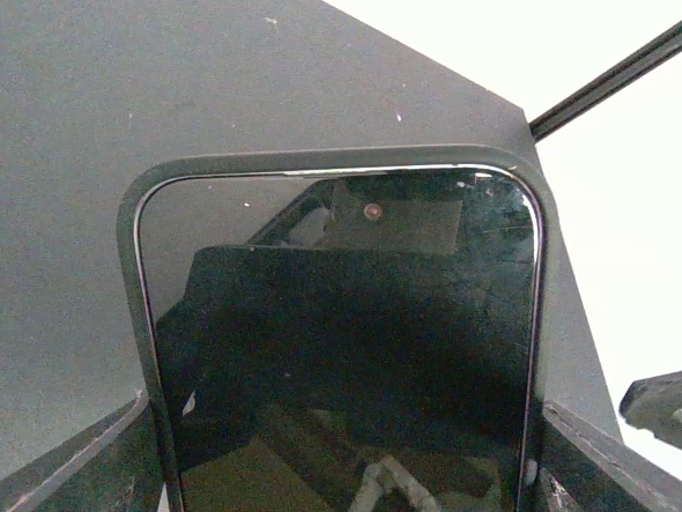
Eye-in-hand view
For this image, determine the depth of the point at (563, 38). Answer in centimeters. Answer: 63.9 centimeters
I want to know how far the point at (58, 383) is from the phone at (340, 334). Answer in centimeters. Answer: 24.6 centimeters
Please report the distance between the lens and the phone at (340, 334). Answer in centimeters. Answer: 8.2 centimeters
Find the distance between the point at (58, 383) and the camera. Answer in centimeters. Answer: 25.7 centimeters
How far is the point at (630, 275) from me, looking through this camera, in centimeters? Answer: 66.3 centimeters
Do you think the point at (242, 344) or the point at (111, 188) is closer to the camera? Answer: the point at (242, 344)
